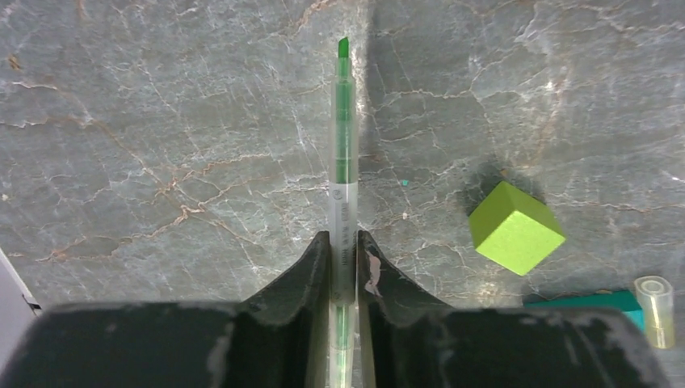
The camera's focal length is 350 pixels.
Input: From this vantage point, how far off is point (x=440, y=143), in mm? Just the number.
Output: 151
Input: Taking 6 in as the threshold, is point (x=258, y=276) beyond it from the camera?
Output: yes
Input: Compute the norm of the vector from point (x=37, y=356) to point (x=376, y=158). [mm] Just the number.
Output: 138
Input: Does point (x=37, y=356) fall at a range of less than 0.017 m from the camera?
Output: no
